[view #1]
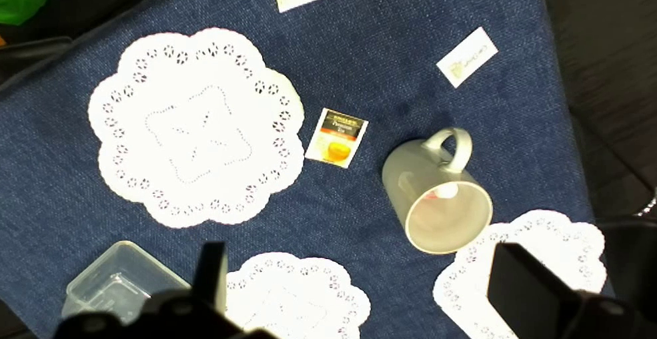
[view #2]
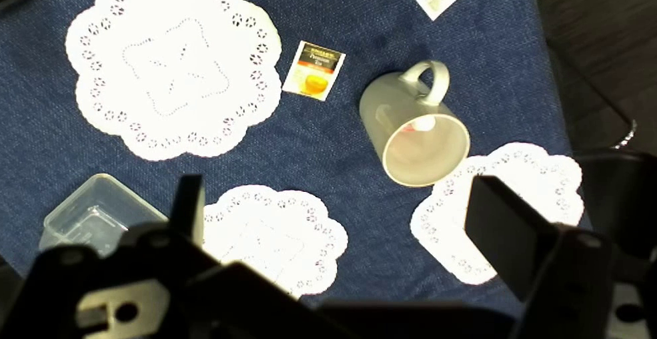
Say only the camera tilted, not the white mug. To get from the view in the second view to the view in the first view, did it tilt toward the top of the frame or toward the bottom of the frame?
Toward the top of the frame

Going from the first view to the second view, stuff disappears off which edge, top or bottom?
Top

